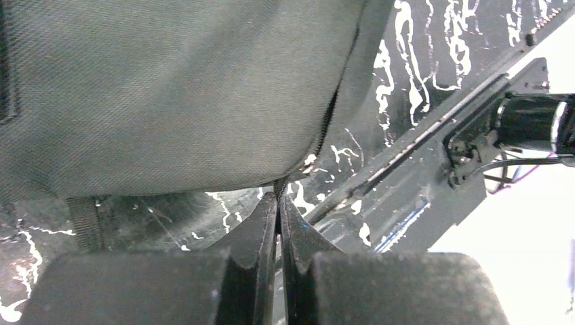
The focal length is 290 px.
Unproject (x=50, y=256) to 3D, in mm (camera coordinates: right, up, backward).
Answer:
(-137, -54, -171)

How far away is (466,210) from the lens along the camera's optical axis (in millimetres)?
357

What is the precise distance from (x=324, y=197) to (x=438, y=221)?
0.552 ft

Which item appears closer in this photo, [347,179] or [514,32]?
[347,179]

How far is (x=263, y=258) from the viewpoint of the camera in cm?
7.2

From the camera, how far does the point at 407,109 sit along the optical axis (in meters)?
0.280

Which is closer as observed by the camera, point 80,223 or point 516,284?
point 80,223

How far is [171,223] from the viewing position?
0.656 ft

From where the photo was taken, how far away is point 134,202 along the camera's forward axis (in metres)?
0.187

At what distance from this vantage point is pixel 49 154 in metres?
0.118

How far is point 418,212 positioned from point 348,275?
0.321 metres

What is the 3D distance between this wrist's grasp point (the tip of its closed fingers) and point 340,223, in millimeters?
141

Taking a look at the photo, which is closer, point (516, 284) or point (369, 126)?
point (369, 126)

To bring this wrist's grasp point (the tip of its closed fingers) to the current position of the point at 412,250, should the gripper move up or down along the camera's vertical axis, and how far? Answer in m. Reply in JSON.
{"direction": "down", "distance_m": 0.076}

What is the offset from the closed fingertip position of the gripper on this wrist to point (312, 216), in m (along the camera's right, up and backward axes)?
(0.029, -0.027, -0.106)

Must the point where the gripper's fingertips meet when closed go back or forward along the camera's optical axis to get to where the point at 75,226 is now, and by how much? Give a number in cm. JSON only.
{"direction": "forward", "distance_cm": 2.2}

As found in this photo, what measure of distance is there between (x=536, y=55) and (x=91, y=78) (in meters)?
0.480

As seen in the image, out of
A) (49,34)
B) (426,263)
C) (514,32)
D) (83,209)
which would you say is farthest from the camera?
(514,32)

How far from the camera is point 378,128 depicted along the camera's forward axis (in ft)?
0.880

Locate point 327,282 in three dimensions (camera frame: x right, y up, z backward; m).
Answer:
(0.005, -0.013, -0.031)

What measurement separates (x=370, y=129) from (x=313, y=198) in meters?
0.082

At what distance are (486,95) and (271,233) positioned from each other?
34.9 centimetres

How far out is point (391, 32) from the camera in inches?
9.97

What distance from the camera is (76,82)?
0.117 metres

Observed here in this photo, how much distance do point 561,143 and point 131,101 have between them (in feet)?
1.206

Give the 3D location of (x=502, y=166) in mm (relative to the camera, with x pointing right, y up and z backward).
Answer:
(273, -2, -360)

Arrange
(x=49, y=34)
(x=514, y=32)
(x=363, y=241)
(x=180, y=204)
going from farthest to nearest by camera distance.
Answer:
(x=514, y=32), (x=363, y=241), (x=180, y=204), (x=49, y=34)
